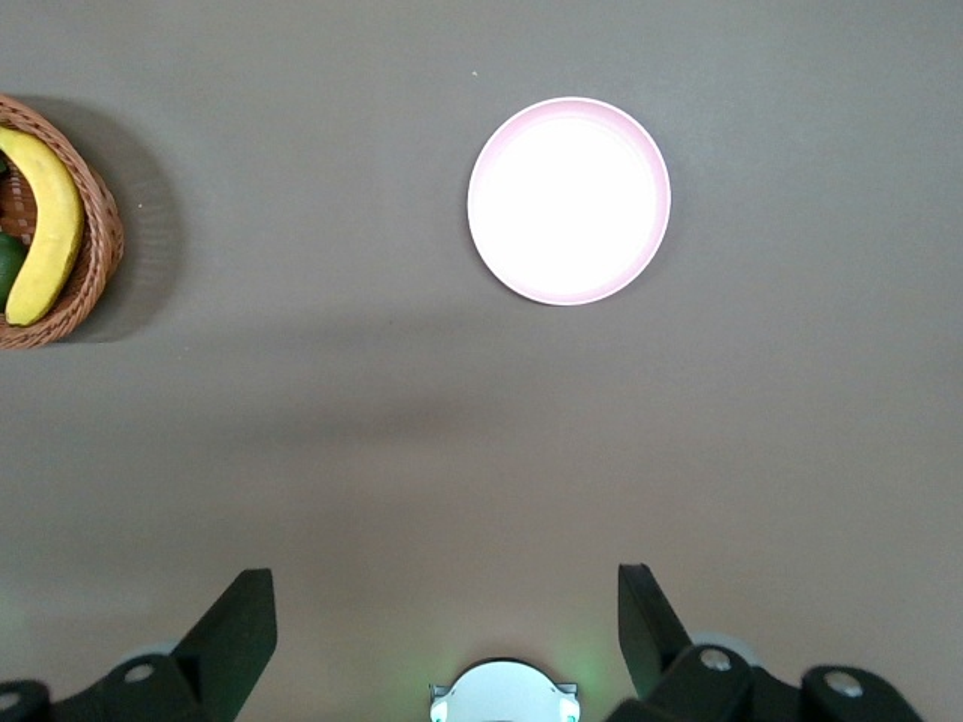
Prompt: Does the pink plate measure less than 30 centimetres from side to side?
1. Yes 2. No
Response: 1

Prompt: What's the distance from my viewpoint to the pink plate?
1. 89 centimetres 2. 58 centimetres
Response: 2

